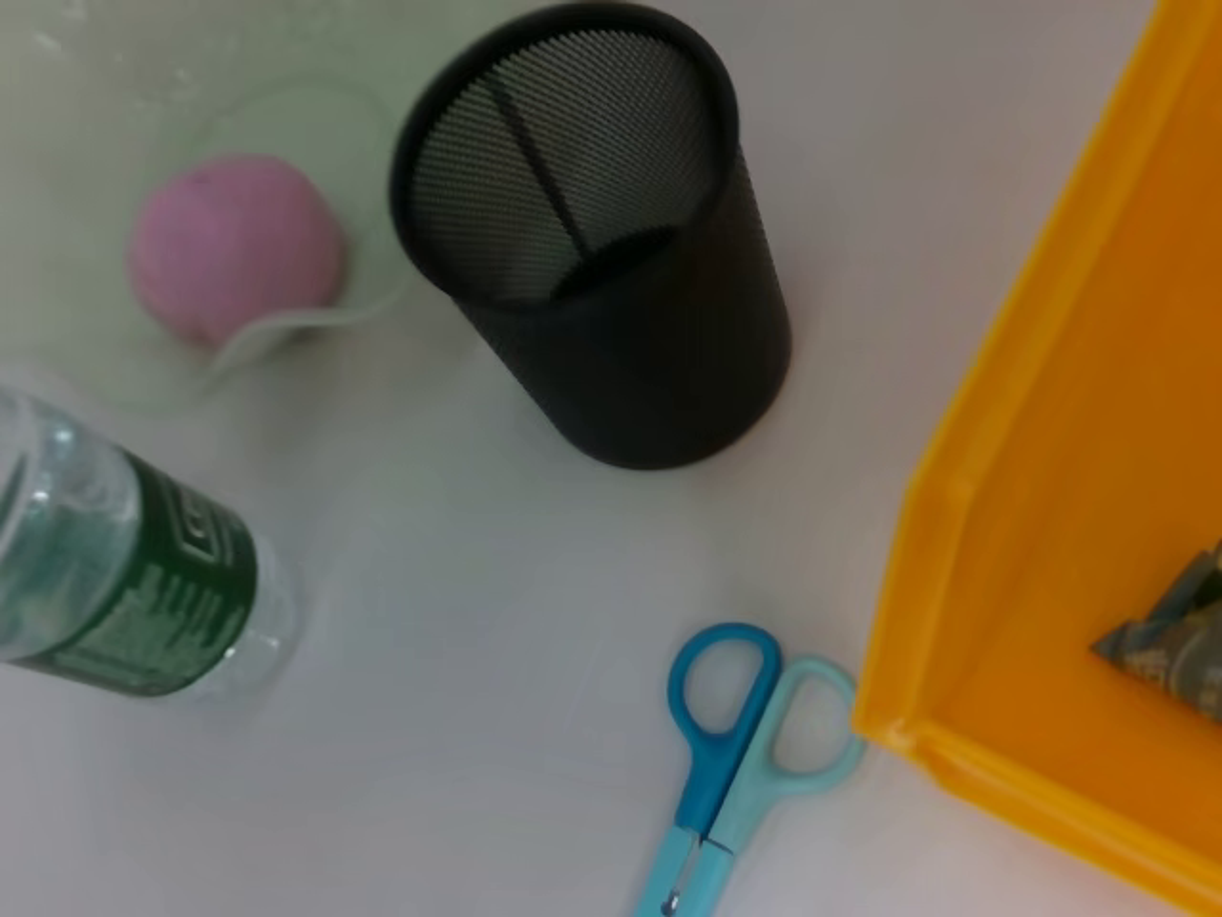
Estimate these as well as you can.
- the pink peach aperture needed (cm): 6.7
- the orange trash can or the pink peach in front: orange trash can
